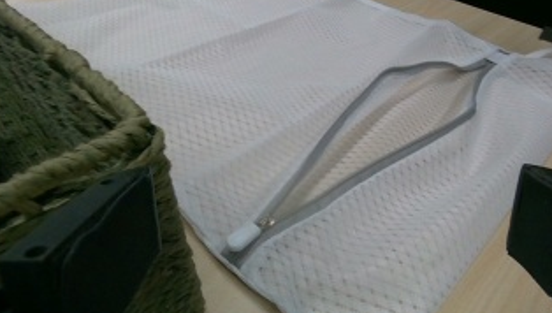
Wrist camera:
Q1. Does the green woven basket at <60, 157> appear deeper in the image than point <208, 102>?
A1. No.

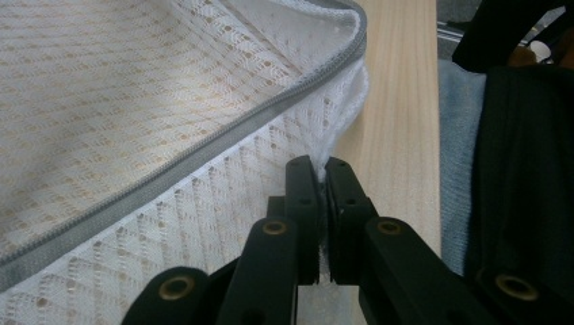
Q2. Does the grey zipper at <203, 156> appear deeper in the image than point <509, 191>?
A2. No.

